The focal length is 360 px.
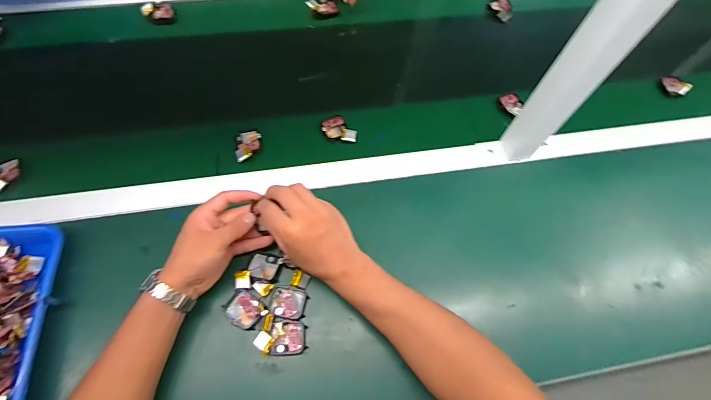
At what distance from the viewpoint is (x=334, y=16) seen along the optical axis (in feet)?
2.210

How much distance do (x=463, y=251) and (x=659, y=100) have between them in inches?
17.47

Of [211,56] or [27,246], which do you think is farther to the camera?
[211,56]

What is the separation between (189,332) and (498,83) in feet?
2.466

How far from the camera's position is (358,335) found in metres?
0.432

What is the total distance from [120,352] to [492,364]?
37.9cm

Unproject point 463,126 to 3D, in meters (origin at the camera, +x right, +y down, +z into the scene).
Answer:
(0.174, -0.118, 0.572)

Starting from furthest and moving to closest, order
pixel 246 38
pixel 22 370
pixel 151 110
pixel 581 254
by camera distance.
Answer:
pixel 246 38 > pixel 151 110 > pixel 581 254 > pixel 22 370

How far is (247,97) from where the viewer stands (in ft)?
3.619

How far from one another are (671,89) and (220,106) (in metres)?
1.040

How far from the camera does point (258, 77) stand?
3.589ft

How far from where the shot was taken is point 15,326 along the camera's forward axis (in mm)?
397

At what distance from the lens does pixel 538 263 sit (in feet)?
1.848

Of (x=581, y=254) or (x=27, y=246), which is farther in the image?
(x=581, y=254)

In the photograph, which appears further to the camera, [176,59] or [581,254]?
[176,59]

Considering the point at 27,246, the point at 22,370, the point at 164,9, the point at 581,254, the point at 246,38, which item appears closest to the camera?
the point at 22,370

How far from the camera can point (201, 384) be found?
413 millimetres

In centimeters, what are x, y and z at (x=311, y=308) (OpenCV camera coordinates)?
(-5.5, 13.6, 44.6)

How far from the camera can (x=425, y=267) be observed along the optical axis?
1.929 ft

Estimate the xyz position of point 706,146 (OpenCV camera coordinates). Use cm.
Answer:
(54.8, -8.4, 55.6)

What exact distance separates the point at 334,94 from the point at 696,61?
110.6cm

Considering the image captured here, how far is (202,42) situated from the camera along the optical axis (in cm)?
93.0

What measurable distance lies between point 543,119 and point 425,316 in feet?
1.002
